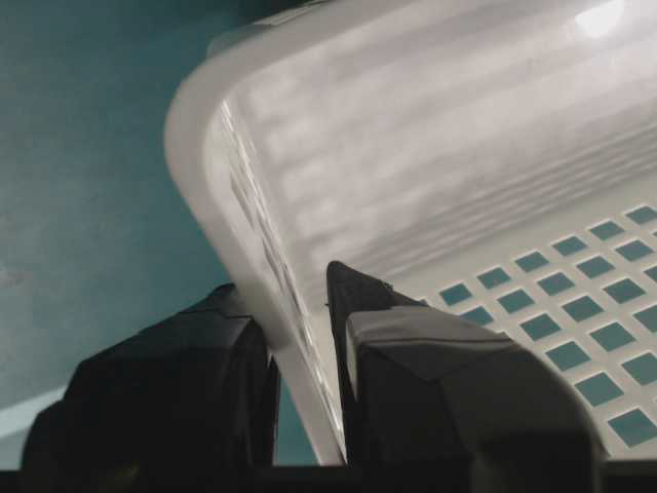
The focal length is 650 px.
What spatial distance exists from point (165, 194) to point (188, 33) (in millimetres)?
58

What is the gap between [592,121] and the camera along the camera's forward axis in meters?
0.272

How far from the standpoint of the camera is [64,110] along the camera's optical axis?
22.0 centimetres

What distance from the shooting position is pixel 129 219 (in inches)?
9.47

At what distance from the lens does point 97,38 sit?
8.40 inches

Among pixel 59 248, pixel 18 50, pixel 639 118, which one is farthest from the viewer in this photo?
pixel 639 118

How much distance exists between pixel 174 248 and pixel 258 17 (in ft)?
0.296

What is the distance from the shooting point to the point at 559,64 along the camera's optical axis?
25.5cm

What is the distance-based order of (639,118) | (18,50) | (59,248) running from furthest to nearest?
(639,118) → (59,248) → (18,50)

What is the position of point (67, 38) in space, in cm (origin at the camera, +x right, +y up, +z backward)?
(-8.1, 6.6, -21.1)

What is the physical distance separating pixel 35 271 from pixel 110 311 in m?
0.032

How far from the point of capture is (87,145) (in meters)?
0.226

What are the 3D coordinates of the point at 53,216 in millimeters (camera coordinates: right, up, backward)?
(-94, 9, -233)

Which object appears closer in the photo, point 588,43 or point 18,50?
point 18,50

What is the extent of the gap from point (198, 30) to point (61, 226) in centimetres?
8.6

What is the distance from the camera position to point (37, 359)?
0.835 feet

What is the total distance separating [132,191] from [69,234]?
2.8 cm

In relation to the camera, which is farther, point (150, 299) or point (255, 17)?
point (150, 299)

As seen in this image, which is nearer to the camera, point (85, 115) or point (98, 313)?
point (85, 115)

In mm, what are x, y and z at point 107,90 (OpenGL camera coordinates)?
(-71, 51, -221)

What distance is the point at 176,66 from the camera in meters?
0.222

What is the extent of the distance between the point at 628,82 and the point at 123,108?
0.200 meters

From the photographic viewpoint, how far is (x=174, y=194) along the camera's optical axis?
24.1 centimetres
